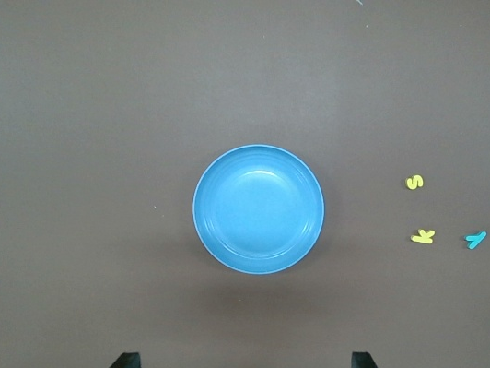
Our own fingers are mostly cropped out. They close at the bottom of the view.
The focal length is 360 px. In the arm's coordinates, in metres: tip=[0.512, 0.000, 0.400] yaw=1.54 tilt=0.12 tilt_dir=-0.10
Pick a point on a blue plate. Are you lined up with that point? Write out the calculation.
Blue plate: pixel (258, 198)
Going straight down, the gripper lands at: (265, 211)
Gap right in the picture ≈ -0.011 m
Gap up in the picture ≈ 0.020 m
Picture right, in the arm's axes = (cos(yaw), sin(yaw)) = (cos(1.54), sin(1.54)) = (0.031, 1.000)
Picture up, in the arm's axes = (-sin(yaw), cos(yaw)) = (-1.000, 0.031)
Move = gap right * picture right + gap up * picture up = -0.011 * (0.031, 1.000) + 0.020 * (-1.000, 0.031) = (-0.020, -0.010) m
Target = tip + move = (0.512, 0.000) + (-0.020, -0.010) = (0.492, -0.010) m
Distance to move = sqrt((-0.020)^2 + (-0.010)^2) = 0.022 m
Lined up (within 0.02 m)? 0.022 >= 0.02, so no
